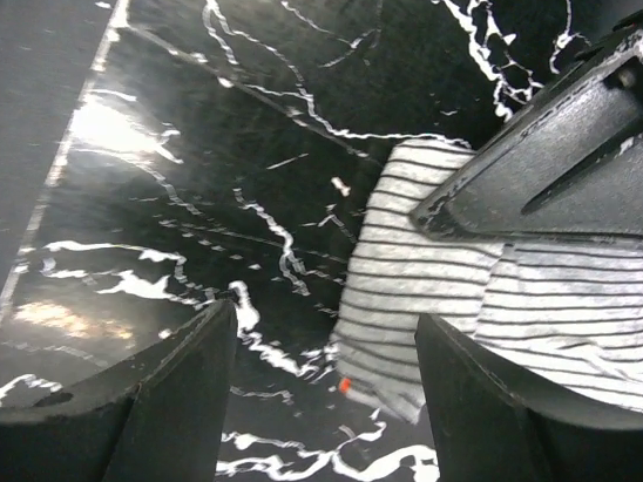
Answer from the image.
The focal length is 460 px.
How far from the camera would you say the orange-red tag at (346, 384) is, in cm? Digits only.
19.6
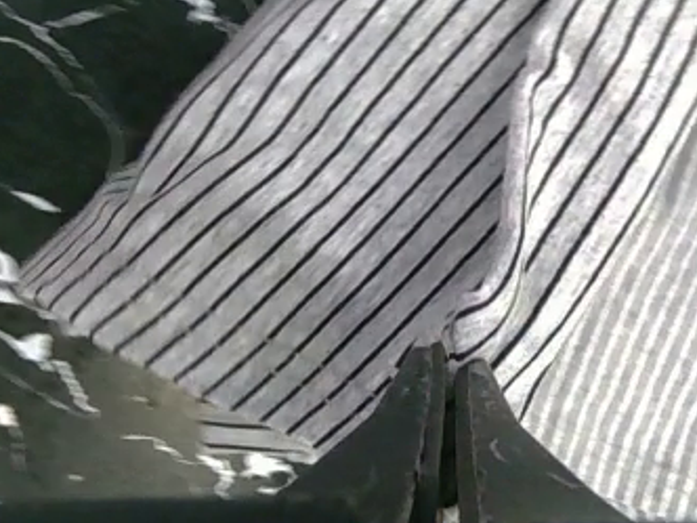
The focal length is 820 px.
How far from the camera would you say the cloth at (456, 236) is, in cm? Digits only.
16.3
